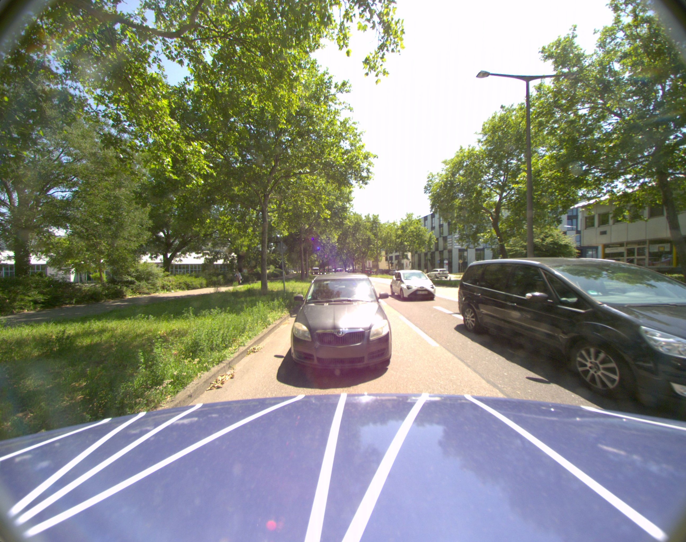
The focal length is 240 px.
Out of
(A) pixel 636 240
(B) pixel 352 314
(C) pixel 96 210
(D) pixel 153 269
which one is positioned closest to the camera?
(B) pixel 352 314

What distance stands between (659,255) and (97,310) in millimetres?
42303

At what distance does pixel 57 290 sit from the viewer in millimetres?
10751

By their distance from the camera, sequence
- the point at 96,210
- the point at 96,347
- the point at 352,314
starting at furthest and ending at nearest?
1. the point at 96,210
2. the point at 96,347
3. the point at 352,314

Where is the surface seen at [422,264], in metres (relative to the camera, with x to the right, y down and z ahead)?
(25.27, -2.92, 77.63)

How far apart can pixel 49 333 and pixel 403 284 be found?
12.2m

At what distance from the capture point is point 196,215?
12107 millimetres

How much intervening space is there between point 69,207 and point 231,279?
52.8 feet

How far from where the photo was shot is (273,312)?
7.82 m

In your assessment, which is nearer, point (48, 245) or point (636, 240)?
point (48, 245)

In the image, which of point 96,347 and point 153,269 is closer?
point 96,347

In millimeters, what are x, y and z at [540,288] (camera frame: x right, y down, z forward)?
(4037, 311, 4958)

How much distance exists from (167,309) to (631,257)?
1553 inches

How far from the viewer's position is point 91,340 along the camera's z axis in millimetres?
5509

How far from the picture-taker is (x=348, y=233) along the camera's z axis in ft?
191

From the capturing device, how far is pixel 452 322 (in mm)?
7370

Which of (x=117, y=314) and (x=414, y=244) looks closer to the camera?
(x=117, y=314)

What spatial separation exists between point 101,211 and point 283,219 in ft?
29.9

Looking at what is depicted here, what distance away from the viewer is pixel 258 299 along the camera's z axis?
12655 mm

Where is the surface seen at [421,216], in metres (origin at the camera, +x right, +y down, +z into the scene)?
(21.20, -15.75, 66.37)

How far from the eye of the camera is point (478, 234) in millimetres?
31904

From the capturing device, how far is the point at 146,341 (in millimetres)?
5367

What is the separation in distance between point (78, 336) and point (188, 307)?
4.51 metres
